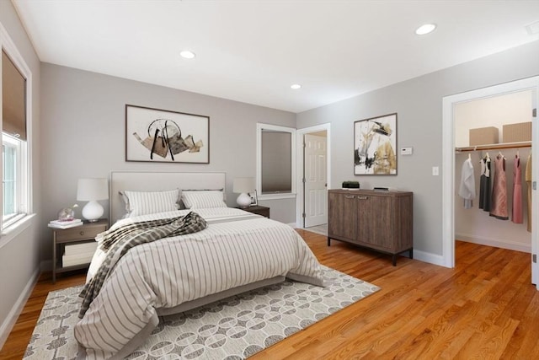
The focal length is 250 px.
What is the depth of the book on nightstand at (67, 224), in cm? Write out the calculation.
Opposite edges: (47, 225), (83, 223)
Physical size ≈ 38.6 cm
Size in the image = √((83 − 47)² + (225 − 223)²) = 36 px
Distance = focal length × physical size ÷ size in the image = 250 × 38.6 ÷ 36 = 268.1 cm
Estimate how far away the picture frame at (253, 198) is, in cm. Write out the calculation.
Opposite edges: (253, 190), (256, 205)
Physical size ≈ 29.2 cm
Size in the image = √((256 − 253)² + (205 − 190)²) = 15 px
Distance = focal length × physical size ÷ size in the image = 250 × 29.2 ÷ 15 = 486.7 cm
